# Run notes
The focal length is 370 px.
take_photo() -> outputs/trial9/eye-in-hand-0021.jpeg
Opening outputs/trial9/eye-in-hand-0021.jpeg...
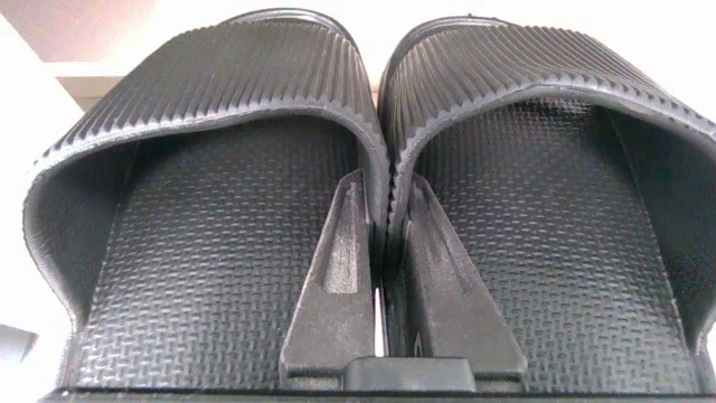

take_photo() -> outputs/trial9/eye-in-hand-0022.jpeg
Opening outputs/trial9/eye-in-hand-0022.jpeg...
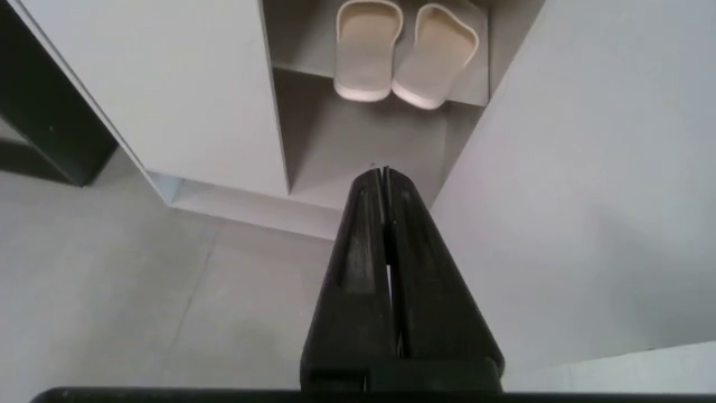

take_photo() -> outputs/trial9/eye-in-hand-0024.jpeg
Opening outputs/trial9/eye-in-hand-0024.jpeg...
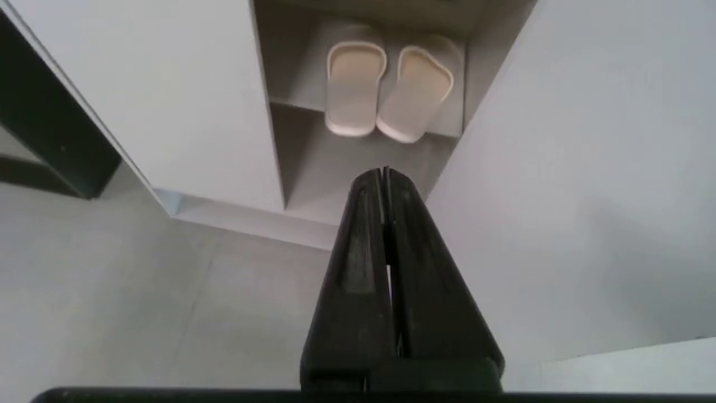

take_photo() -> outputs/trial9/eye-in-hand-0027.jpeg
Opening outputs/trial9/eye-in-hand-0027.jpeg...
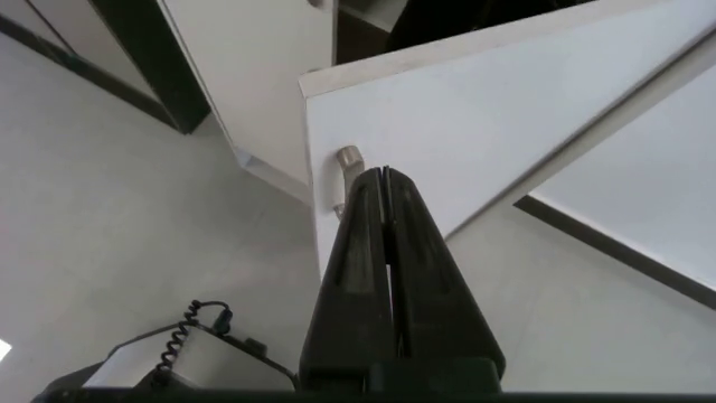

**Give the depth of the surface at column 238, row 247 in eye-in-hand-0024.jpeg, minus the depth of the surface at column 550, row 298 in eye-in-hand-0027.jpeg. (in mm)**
-165 mm

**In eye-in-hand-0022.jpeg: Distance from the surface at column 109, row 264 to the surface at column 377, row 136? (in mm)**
627 mm

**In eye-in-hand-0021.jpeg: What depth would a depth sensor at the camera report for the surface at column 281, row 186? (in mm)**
143 mm

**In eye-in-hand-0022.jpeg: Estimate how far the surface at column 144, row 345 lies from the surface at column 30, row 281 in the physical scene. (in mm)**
283 mm

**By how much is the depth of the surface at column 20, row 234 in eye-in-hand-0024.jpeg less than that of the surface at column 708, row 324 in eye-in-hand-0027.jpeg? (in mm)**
169 mm

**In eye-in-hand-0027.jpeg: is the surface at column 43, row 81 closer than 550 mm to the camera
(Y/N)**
N

